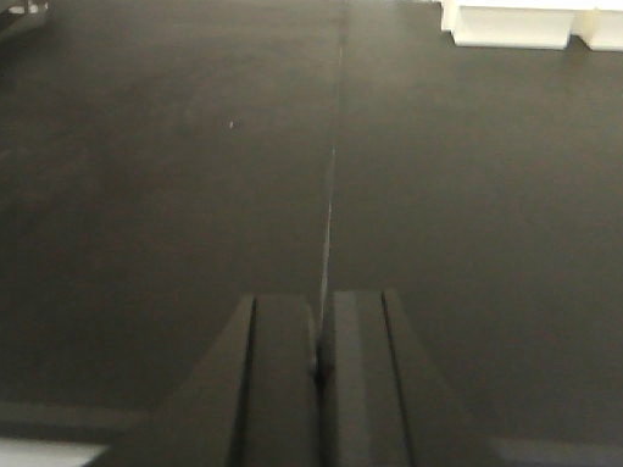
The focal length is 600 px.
- depth reading for the point at (281, 309): 10.8 cm
- distance from camera to the point at (54, 207): 40.6 cm
- distance from the point at (176, 61) to the point at (181, 454): 62.4 cm
- the point at (281, 309) → the point at (587, 245) length: 34.3 cm
- front-most of the point at (271, 172), the point at (568, 305): The point at (568, 305)
- more remote of the point at (587, 245) and the point at (181, 454): The point at (587, 245)
